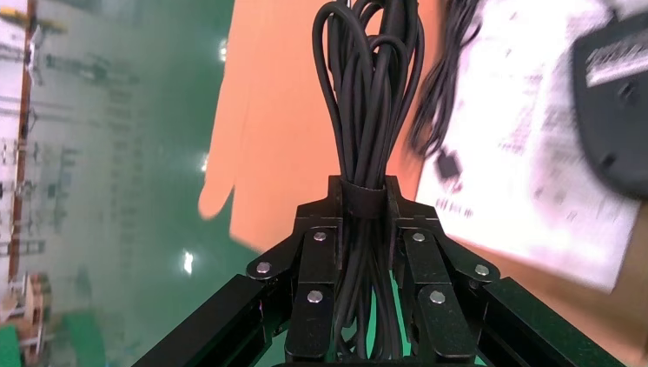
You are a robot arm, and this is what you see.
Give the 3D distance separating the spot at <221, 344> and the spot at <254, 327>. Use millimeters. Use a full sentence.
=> The direct distance between the spot at <221, 344> and the spot at <254, 327> works out to 12 millimeters.
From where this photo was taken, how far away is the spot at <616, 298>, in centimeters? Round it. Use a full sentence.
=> In camera coordinates, the spot at <616, 298> has a depth of 21 centimeters.
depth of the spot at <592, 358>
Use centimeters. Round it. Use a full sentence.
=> The spot at <592, 358> has a depth from the camera of 8 centimeters.
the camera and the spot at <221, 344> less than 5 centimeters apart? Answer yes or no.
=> no
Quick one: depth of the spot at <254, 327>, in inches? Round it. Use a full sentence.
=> In this image, the depth of the spot at <254, 327> is roughly 4 inches.
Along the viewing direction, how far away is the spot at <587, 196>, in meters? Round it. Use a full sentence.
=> In camera coordinates, the spot at <587, 196> has a depth of 0.22 meters.
